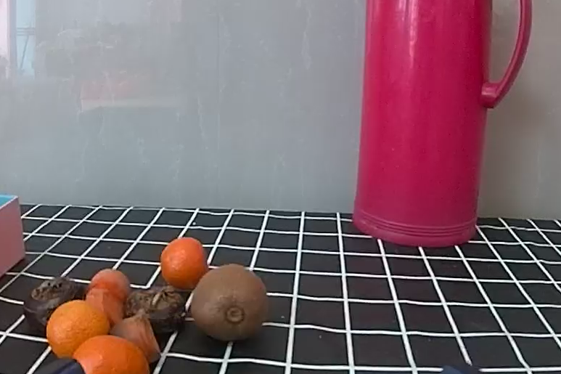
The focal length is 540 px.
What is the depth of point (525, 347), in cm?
34.9
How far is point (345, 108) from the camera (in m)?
0.615
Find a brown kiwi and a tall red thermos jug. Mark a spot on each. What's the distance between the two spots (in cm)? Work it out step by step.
Brown kiwi: at (227, 308), depth ≈ 33.9 cm
Tall red thermos jug: at (429, 91), depth ≈ 49.0 cm
Gap across the image ≈ 25.8 cm
Depth gap = 49.0 - 33.9 = 15.1 cm
Total distance = √(gap across the image² + depth gap²) = √(25.8² + 15.1²) = 29.9 cm
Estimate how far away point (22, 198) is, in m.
0.680
